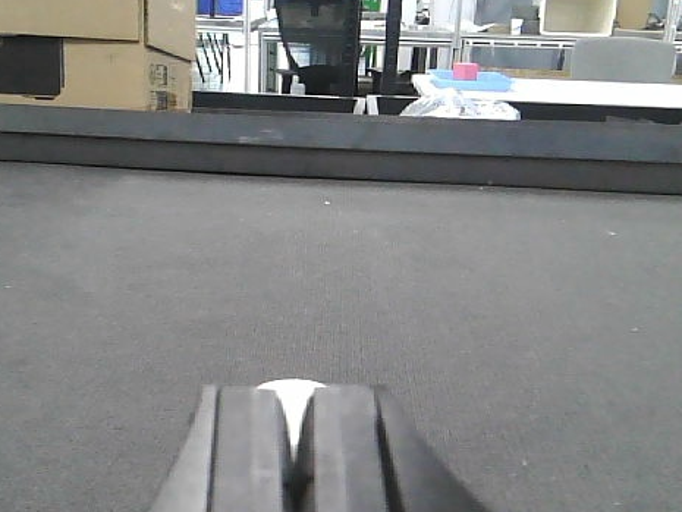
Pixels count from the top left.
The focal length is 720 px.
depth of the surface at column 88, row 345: 47.8 centimetres
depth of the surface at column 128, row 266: 61.3 centimetres
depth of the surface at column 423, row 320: 54.1 centimetres
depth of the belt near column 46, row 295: 54.7 centimetres
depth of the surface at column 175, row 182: 86.3 centimetres
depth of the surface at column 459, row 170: 91.1 centimetres
